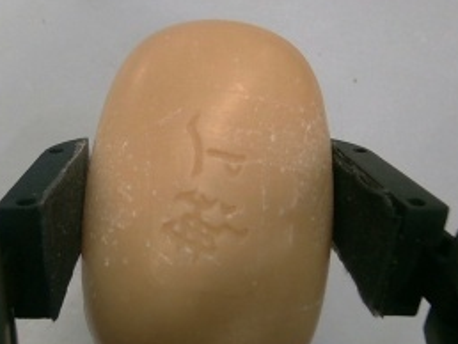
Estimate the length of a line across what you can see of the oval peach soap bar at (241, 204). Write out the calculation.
Real size ≈ 5.5 cm
Edges: (86, 204), (331, 204)
Size in the image = 331 - 86 = 245 px
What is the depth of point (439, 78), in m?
0.175
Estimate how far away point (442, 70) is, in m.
0.176
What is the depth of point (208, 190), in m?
0.073
